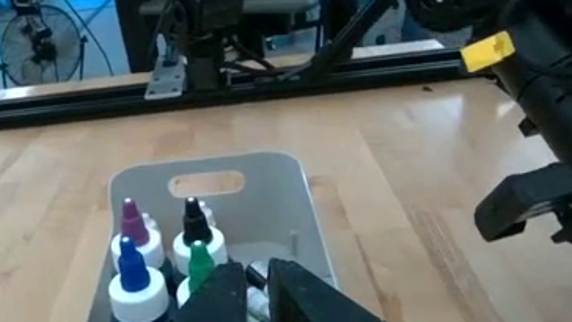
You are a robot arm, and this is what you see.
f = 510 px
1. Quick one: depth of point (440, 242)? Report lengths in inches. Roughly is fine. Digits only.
16
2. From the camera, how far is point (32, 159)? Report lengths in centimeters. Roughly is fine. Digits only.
56
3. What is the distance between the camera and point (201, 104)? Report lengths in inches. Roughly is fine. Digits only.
26
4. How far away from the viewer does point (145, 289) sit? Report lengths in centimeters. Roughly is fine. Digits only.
23
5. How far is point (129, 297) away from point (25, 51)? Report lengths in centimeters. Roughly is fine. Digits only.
324
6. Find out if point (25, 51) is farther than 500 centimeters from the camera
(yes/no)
no
